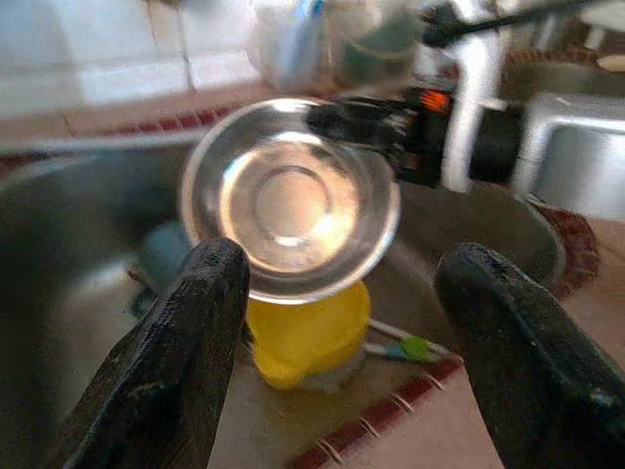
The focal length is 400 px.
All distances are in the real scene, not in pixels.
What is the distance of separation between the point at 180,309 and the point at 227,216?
0.705ft

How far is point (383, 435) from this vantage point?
16.0 centimetres

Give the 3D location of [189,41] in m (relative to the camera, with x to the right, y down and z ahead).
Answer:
(-0.133, -0.199, 0.414)

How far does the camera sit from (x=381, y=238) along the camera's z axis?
246 millimetres

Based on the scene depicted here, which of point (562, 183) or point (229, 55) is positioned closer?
point (562, 183)

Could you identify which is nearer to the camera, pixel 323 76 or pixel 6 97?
pixel 6 97

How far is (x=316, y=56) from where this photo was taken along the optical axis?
1.454ft

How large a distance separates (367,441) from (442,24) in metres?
0.180

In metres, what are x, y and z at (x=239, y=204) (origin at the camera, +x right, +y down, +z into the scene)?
(-0.055, -0.018, 0.283)

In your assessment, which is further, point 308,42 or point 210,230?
point 308,42

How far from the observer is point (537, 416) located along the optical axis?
0.063 m

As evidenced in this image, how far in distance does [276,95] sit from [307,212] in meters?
0.215

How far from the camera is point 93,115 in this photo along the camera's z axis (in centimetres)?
37.7

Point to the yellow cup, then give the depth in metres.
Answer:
[305, 329], 0.315 metres

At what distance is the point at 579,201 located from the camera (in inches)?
7.45

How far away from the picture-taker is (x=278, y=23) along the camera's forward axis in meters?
0.408

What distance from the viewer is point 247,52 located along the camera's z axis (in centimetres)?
45.3

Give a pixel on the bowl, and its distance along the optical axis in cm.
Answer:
[290,200], 28.4 cm

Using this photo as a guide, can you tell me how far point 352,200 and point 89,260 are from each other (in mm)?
268
